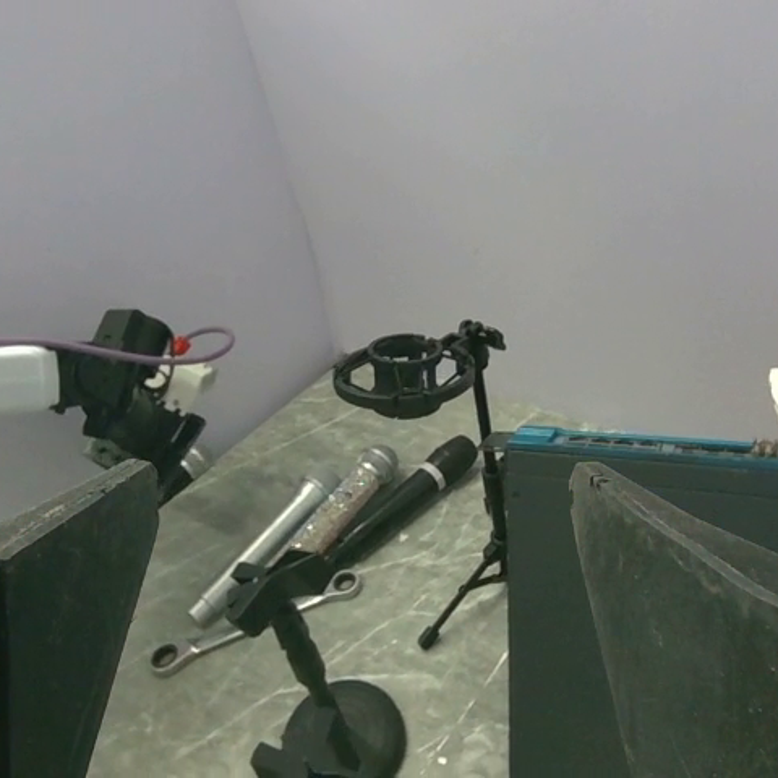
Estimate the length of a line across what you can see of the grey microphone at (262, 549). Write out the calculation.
Physical size ≈ 22.4 cm
Edge pixels: (198, 622), (331, 472)
Size in the image = √((331 - 198)² + (622 - 472)²) = 200 px
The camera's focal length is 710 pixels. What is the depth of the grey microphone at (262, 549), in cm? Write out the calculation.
Depth = focal length · physical size / size in the image = 710 · 22.4 / 200 = 79.5 cm
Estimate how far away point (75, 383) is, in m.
0.622
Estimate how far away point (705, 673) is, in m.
0.084
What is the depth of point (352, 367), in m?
0.495
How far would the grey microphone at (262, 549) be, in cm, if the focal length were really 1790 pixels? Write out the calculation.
Depth = focal length · physical size / size in the image = 1790 · 22.4 / 200 = 200.5 cm
